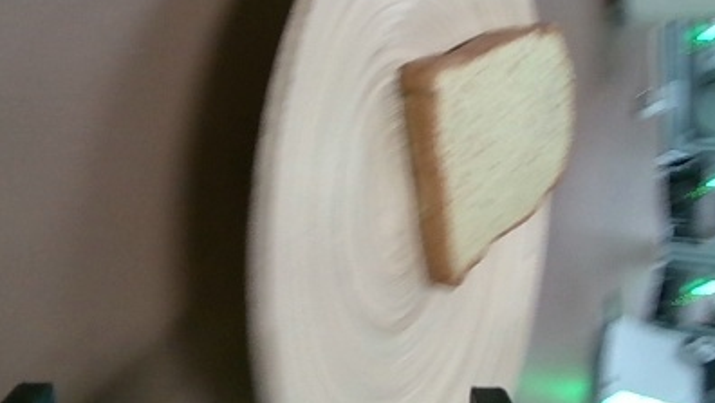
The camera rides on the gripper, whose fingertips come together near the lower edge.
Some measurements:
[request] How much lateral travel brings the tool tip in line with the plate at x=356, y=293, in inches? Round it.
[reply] Right 1in.
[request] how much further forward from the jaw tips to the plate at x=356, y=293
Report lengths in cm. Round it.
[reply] 11cm.
